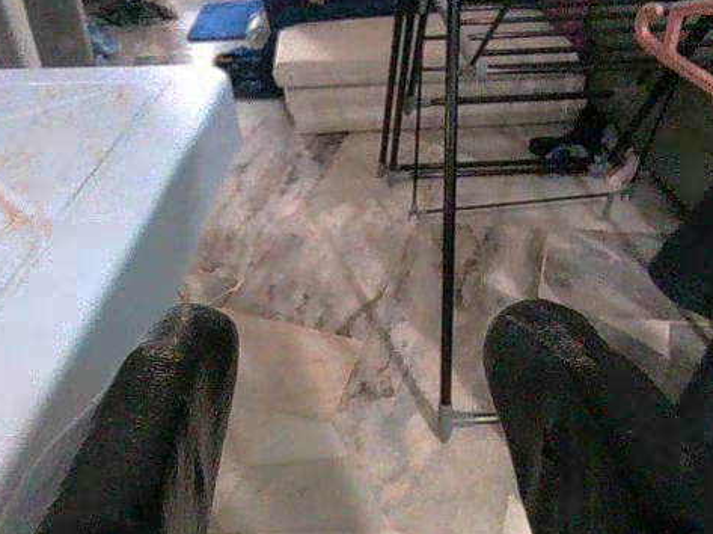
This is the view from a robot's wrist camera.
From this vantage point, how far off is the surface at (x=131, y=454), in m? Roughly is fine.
0.06
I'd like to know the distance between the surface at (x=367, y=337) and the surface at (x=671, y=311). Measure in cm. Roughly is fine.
58
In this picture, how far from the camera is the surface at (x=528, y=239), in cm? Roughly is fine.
134
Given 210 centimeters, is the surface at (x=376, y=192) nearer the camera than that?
yes
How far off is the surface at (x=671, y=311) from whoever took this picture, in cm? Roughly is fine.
119
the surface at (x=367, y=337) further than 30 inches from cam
yes
